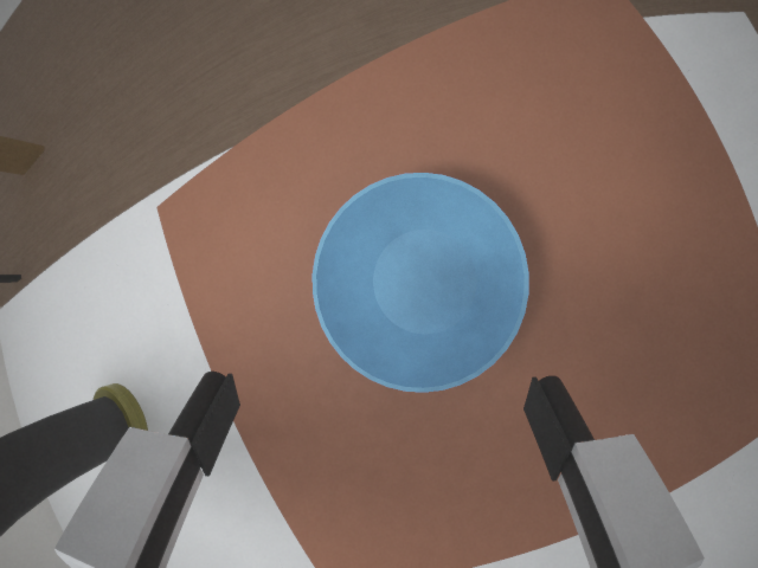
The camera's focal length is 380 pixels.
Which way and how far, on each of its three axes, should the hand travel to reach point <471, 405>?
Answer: 0.064 m to the right, 0.098 m down, 0.102 m forward
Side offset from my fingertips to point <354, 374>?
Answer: 0.021 m to the left
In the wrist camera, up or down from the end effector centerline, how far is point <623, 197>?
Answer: 0.052 m up
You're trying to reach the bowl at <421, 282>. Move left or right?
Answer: Right
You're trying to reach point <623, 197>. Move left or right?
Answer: Right
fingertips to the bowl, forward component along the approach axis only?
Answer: 0.141 m
